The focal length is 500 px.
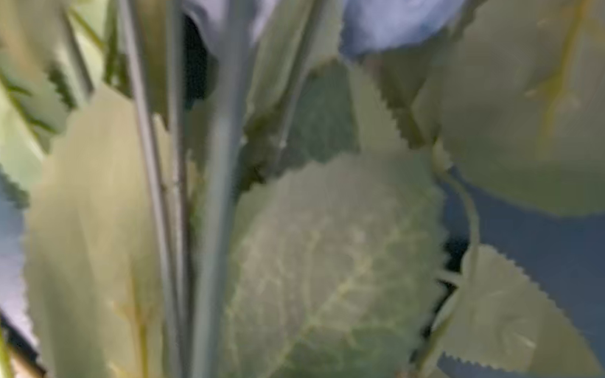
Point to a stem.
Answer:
[218, 228]

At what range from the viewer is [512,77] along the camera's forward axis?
11.4 centimetres

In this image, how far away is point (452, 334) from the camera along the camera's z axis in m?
0.133

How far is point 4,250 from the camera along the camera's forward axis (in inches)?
4.50

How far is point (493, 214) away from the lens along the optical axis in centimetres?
14.4

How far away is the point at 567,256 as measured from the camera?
14.8 cm

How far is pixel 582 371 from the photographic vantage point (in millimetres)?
144

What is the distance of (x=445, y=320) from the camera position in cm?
13.2

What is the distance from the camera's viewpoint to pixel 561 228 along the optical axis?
0.485 ft
